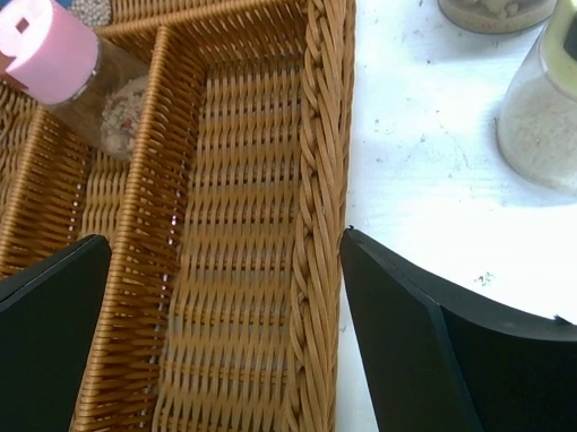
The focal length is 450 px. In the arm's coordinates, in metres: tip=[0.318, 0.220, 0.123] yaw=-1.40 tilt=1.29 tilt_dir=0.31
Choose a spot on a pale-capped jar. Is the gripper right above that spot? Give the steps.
Pale-capped jar: at (560, 113)
Where the gripper would land: (309, 285)
Error right in the picture: about 0.113 m
Error up in the picture: about 0.044 m
Picture right, in the arm's axes = (cos(yaw), sin(yaw)) = (cos(-1.40), sin(-1.40)) = (0.170, -0.985)
Picture up, in the arm's axes = (-sin(yaw), cos(yaw)) = (0.985, 0.170)
Move = error right * picture right + error up * picture up = 0.113 * (0.170, -0.985) + 0.044 * (0.985, 0.170) = (0.063, -0.104) m
Goal = tip + move = (0.318, 0.220) + (0.063, -0.104) = (0.381, 0.116) m
Distance to move = sqrt(0.063^2 + (-0.104)^2) = 0.122 m
Lined up (within 0.02 m)? 0.122 >= 0.02, so no
